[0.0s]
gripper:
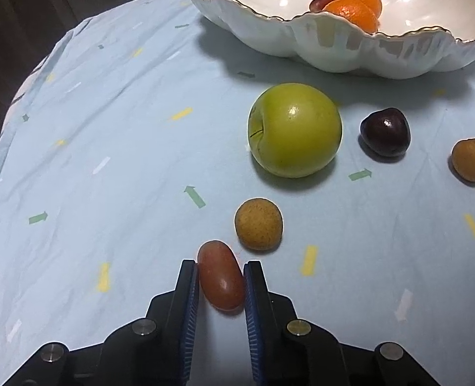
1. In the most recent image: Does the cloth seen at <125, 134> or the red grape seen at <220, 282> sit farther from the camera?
The cloth.
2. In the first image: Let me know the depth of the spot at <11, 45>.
18.4 inches.
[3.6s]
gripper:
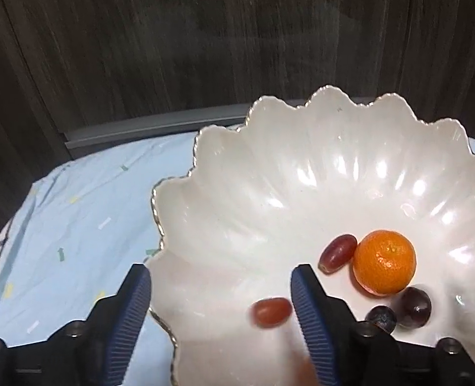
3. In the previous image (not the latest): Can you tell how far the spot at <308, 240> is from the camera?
5.5 inches.
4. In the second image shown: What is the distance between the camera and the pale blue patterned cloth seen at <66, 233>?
10.0 inches.
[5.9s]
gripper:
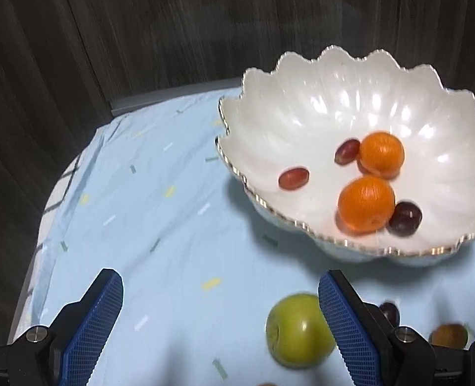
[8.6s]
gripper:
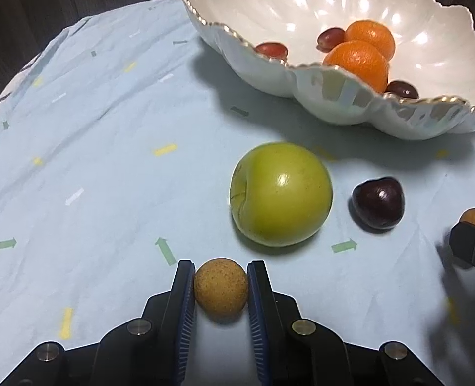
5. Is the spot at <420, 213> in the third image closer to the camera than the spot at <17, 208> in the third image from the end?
Yep.
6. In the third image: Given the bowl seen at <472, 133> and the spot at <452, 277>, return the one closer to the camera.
The spot at <452, 277>.
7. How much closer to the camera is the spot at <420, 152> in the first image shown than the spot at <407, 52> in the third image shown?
13.5 inches.
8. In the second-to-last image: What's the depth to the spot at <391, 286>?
8.2 inches.
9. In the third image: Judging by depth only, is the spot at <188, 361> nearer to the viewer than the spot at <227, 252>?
Yep.
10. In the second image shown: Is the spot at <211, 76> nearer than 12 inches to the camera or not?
Nope.
